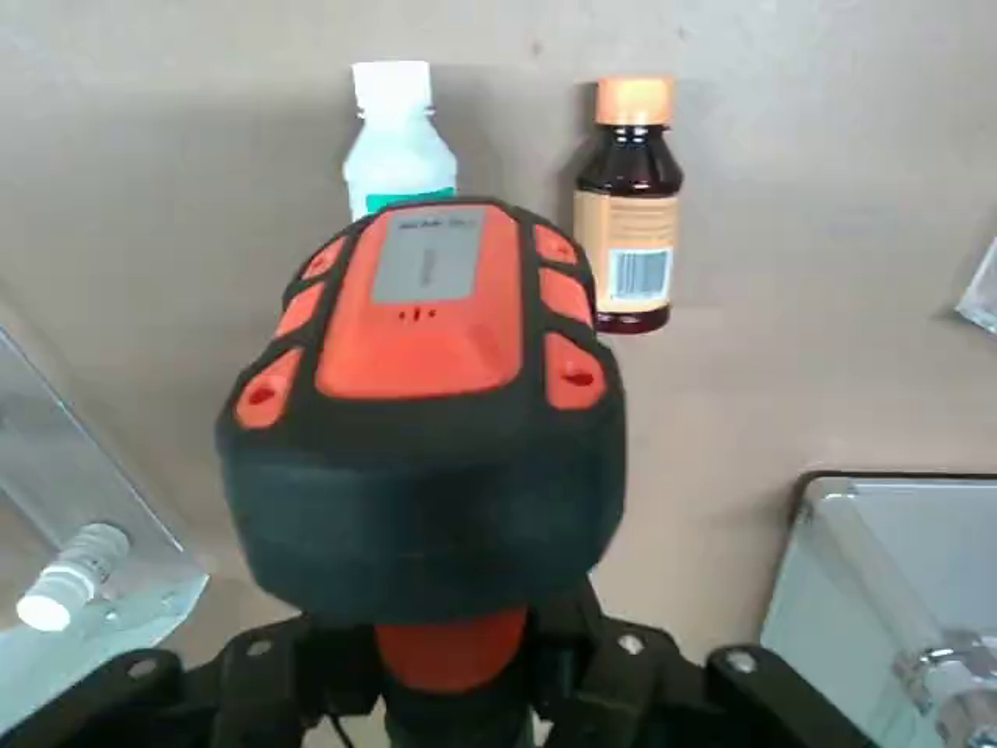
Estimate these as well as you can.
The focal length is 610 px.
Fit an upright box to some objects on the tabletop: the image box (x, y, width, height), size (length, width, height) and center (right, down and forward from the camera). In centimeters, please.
brown bottle: [575, 78, 107, 255]; [9.5, 3.8, 4.3]; [5.1, -7.0, 25.0] cm

